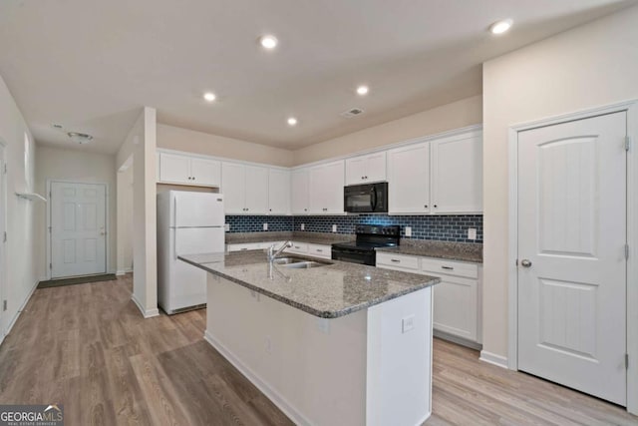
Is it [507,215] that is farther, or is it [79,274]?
[79,274]

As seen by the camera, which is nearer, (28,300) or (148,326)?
(148,326)

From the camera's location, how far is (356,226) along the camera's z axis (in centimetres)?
457

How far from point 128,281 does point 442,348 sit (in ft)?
18.4

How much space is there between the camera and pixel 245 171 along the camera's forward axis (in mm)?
4855

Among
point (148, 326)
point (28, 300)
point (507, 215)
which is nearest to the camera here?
point (507, 215)

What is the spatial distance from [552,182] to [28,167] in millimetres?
6540

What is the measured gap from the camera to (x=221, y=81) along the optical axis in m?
2.86

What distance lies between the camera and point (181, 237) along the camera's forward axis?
377 centimetres

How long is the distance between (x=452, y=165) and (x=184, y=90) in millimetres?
3004

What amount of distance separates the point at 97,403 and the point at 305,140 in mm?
4324

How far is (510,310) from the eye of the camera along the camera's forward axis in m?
2.37

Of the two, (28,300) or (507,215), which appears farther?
(28,300)

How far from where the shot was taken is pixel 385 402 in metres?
1.48

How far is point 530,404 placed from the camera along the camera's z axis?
1.93 m

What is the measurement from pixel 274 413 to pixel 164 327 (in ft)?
6.70

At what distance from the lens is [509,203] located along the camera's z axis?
2.38 meters

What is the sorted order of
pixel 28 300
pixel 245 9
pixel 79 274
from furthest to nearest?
1. pixel 79 274
2. pixel 28 300
3. pixel 245 9

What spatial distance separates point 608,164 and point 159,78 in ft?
12.3

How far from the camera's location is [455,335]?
2.87 metres

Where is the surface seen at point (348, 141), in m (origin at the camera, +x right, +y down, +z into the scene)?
(0.49, -1.21, 4.81)

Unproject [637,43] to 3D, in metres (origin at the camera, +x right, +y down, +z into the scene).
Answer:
(2.07, -1.10, 1.87)

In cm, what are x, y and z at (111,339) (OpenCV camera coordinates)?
(-216, 132, 297)
